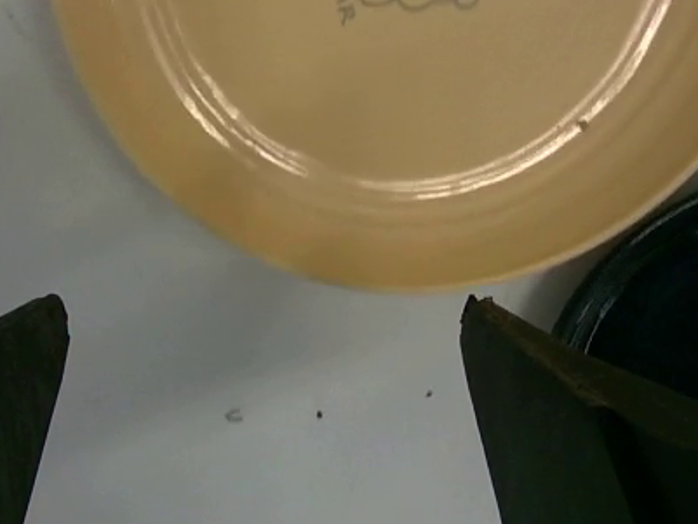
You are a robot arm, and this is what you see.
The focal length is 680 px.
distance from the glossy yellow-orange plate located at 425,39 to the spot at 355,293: 8.7 centimetres
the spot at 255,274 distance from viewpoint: 23.0 centimetres
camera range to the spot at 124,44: 18.4 centimetres
